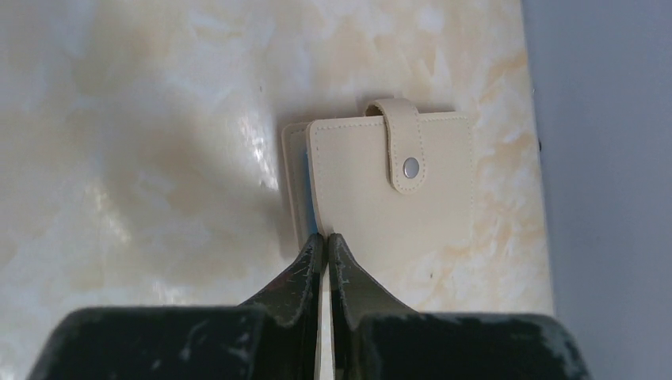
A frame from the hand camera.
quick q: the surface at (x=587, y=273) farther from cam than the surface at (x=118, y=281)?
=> yes
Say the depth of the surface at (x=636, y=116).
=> 219 millimetres
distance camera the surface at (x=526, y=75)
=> 216 millimetres
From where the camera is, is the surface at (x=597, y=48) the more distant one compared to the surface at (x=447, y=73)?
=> yes
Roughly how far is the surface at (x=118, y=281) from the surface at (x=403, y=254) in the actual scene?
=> 138 millimetres
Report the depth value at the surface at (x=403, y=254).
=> 191 millimetres
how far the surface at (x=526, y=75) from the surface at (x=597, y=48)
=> 51 millimetres
